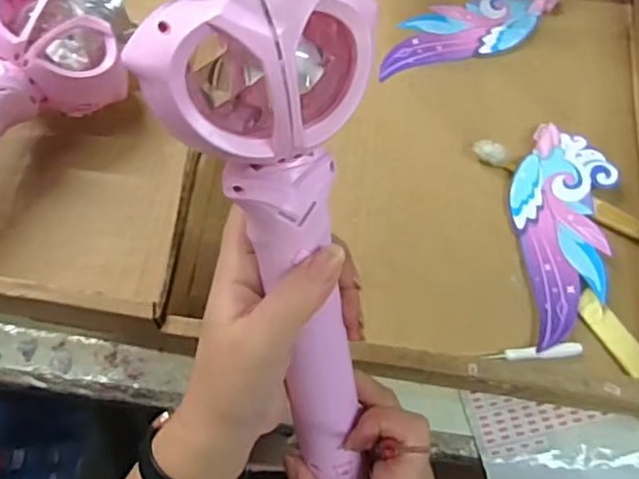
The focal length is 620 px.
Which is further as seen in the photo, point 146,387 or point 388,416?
point 146,387

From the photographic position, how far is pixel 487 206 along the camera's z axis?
0.486 metres

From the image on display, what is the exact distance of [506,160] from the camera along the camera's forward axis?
1.608 ft

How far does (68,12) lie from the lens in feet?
1.458

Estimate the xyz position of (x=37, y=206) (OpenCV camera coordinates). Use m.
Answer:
(-0.221, -0.027, 0.476)

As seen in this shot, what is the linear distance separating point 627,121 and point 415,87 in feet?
0.564

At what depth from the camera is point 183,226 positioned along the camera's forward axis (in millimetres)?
419

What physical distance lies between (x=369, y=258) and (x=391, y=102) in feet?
0.442

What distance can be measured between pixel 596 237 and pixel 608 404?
123 millimetres

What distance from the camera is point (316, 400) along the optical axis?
0.343 metres

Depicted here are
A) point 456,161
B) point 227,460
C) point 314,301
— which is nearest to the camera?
point 314,301

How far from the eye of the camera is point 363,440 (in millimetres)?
339

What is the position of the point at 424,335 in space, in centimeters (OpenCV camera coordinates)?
(7.4, 6.7, 46.1)

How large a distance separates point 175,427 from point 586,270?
0.307 meters

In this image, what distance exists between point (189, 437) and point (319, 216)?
0.419 feet

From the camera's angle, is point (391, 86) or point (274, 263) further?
point (391, 86)

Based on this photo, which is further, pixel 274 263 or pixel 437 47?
pixel 437 47

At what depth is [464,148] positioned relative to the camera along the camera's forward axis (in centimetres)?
50.0

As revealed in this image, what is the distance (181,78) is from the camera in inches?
9.02

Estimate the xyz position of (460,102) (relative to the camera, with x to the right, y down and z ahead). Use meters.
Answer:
(0.116, -0.114, 0.511)

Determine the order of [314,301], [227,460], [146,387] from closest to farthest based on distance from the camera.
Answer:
[314,301] < [227,460] < [146,387]

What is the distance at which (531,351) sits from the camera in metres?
0.449

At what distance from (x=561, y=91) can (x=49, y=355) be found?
0.450 meters
